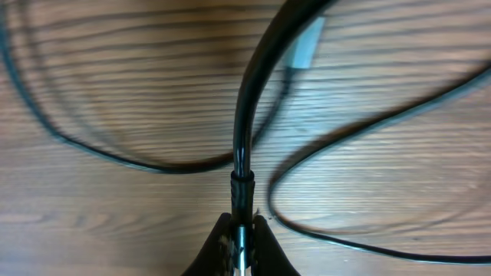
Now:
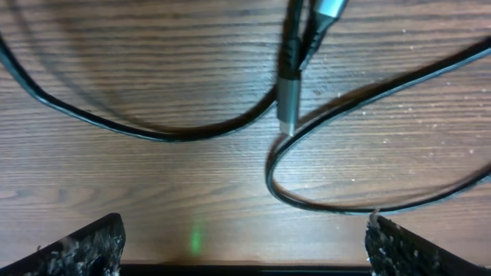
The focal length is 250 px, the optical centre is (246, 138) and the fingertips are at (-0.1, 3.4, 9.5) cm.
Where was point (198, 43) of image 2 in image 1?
[193, 90]
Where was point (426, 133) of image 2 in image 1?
[419, 167]
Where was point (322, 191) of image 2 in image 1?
[323, 223]
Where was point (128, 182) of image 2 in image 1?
[138, 209]
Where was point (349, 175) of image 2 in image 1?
[348, 207]
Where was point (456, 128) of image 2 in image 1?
[451, 163]
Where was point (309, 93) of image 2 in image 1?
[295, 131]
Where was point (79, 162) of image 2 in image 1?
[95, 191]
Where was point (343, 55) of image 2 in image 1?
[323, 97]
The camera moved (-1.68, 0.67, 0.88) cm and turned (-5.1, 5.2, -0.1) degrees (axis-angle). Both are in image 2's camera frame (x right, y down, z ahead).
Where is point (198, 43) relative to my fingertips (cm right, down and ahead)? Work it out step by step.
Same point in image 1: (193, 90)
Lens distortion: small
With the camera's turn undone = (193, 90) rotated by (5.1, -5.2, 0.1) degrees = (167, 65)
Shift in x = 167 - 198 = -31 px
Pixels from centre = 167 - 246 = -79 px
Depth = (focal length · move right - pixels from centre · move ahead) / shift = (250 · (-1.68) - (-79) · 0.88) / (-31) = (-420 - (-69.52)) / (-31) = -350.48 / (-31) = 11.3 cm
Right of the camera = (x - centre x) · depth / focal length = (198 - 246) · 11.3 / 250 = -2.2 cm
Down from the camera = (y - centre y) · depth / focal length = (43 - 138) · 11.3 / 250 = -4.3 cm
From the fingertips = (right, down, depth) - fingertips = (-2.2, -4.3, 11.3) - (-0.1, 3.4, 9.5) = (-2.1, -7.7, 1.8) cm
Between the fingers? no
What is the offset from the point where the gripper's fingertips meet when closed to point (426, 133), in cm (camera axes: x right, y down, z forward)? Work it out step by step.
Same point in image 1: (419, 167)
Lens distortion: small
With the camera's turn undone = (419, 167) rotated by (5.1, -5.2, 0.1) degrees = (386, 144)
Shift in x = 386 - 426 = -40 px
Pixels from centre = 386 - 246 = 140 px
Depth = (focal length · move right - pixels from centre · move ahead) / shift = (250 · (-1.68) - 140 · 0.88) / (-40) = (-420 - 123.2) / (-40) = -543.2 / (-40) = 13.6 cm
Right of the camera = (x - centre x) · depth / focal length = (426 - 246) · 13.6 / 250 = 9.8 cm
Down from the camera = (y - centre y) · depth / focal length = (133 - 138) · 13.6 / 250 = -0.3 cm
From the fingertips = (right, down, depth) - fingertips = (9.8, -0.3, 13.6) - (-0.1, 3.4, 9.5) = (9.9, -3.7, 4.1) cm
Between the fingers? no
